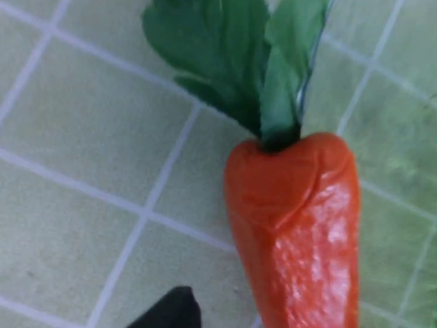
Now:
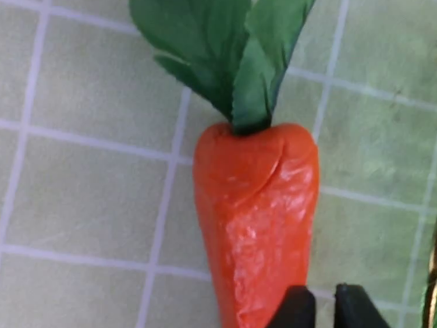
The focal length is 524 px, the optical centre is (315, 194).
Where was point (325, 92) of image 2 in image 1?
[366, 76]
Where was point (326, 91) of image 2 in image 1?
[367, 74]
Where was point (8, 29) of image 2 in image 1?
out of view
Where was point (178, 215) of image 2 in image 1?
[189, 162]
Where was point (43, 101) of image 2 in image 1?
[76, 3]
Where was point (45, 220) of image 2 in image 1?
[41, 129]
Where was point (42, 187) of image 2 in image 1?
[48, 93]
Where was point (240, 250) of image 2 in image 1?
moved
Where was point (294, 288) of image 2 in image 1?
on the gripper
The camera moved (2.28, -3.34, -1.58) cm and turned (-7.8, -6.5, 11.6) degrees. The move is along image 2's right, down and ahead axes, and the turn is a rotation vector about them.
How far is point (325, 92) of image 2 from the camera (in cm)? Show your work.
Same point in image 1: (366, 76)
Lens distortion: small
Corrected for the turn = (366, 76) rotated by (7.8, 6.5, -11.6) degrees = (396, -19)
Disparity in y = -19 - 92 = -111 px
Pixels from centre = -19 - 194 = -213 px
Depth = (focal length * move down - pixels from centre * move ahead) / disparity = (524 * (-3.34) - (-213) * (-1.58)) / (-111) = (-1750.16 - 336.54) / (-111) = -2086.7 / (-111) = 18.8 cm
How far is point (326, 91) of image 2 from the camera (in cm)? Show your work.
Same point in image 1: (367, 74)
Lens distortion: small
Corrected for the turn = (367, 74) rotated by (7.8, 6.5, -11.6) degrees = (397, -21)
Disparity in y = -21 - 91 = -112 px
Pixels from centre = -21 - 194 = -215 px
Depth = (focal length * move down - pixels from centre * move ahead) / disparity = (524 * (-3.34) - (-215) * (-1.58)) / (-112) = (-1750.16 - 339.7) / (-112) = -2089.86 / (-112) = 18.7 cm
